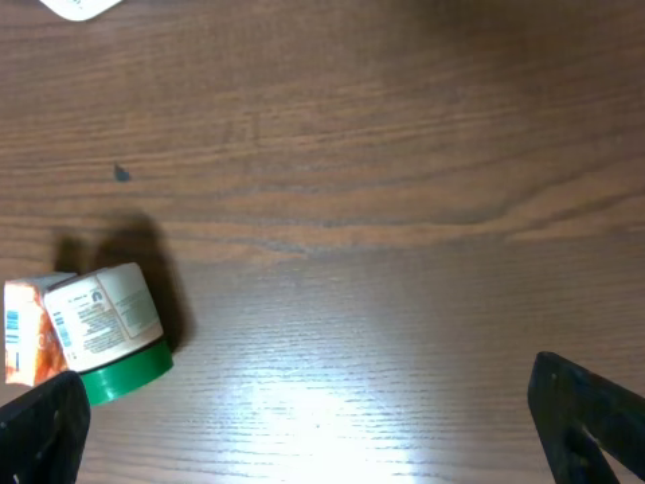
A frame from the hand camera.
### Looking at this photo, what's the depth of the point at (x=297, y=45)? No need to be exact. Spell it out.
thirty-one centimetres

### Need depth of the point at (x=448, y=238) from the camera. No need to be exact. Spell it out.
thirty-one centimetres

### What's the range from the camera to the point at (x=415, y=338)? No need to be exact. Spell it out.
thirty-two centimetres

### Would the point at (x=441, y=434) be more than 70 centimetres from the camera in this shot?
no

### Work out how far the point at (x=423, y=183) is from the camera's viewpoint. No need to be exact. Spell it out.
thirty-one centimetres

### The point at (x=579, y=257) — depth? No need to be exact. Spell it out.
thirty centimetres

